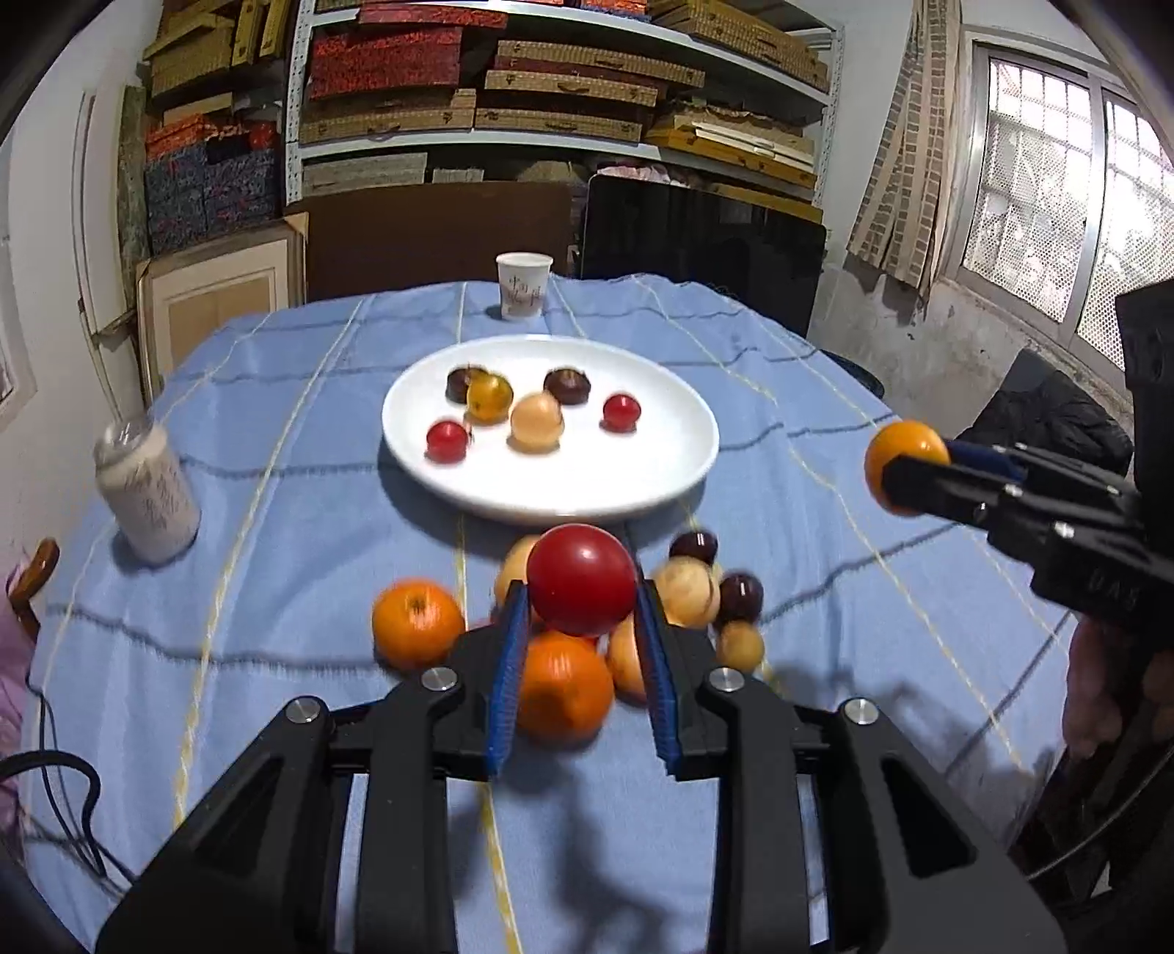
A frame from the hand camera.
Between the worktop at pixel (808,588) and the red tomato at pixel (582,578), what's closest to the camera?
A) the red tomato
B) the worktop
A)
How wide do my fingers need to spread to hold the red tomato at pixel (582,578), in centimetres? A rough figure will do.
3 centimeters.
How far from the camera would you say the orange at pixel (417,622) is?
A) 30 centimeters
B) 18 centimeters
B)
